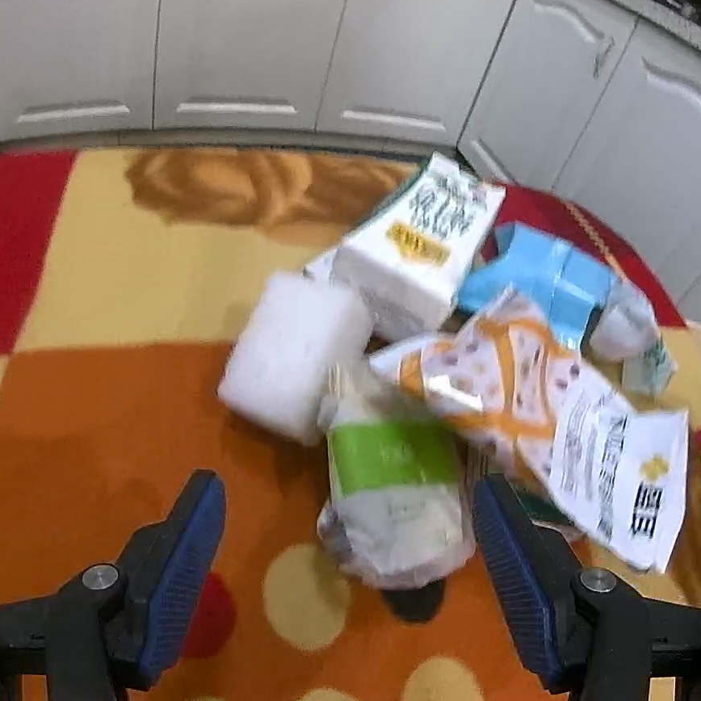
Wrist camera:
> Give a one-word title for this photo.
Packaging
> Quick one: the green-labelled bag located at (396, 490) or the object located at (32, 401), which is farther out from the camera? Answer in a sentence.
The object located at (32, 401) is more distant.
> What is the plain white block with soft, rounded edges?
It looks like a white sponge or piece of foam.
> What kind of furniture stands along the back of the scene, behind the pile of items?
White cabinets stand behind the pile of items.
> Please tell me the depth of the orange-and-white bag located at (557, 426) as seen from the camera. Answer in a sentence.
It's about 0.180m away.
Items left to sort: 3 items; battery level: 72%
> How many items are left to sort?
There are 3 items left to sort.
> For my lab report, what is the width of the green-labelled bag located at (396, 490)? Answer in a sentence.
My estimate is 0.046m.
